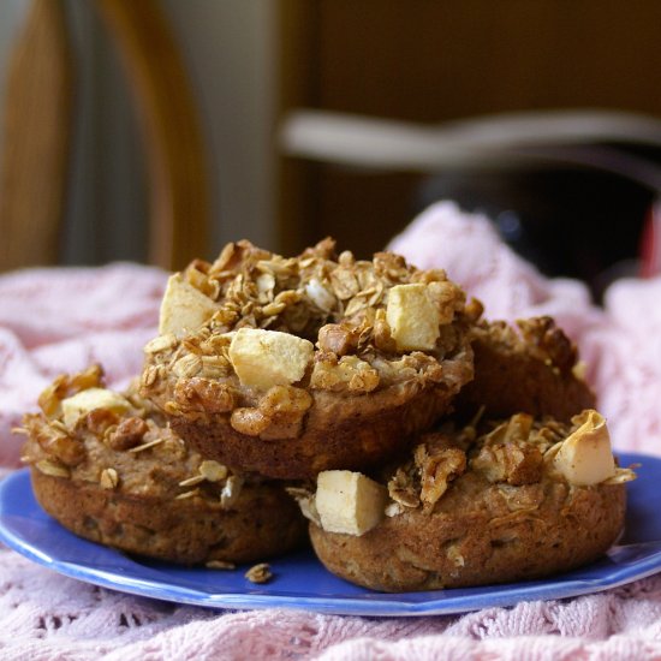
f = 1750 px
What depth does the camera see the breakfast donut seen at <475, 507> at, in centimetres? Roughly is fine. 43
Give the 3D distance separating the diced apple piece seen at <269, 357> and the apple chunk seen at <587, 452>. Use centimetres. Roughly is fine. 8
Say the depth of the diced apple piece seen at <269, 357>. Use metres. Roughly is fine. 0.42
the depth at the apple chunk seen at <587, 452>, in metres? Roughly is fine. 0.43
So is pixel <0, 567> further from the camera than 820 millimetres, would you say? no
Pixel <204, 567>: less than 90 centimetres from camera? yes
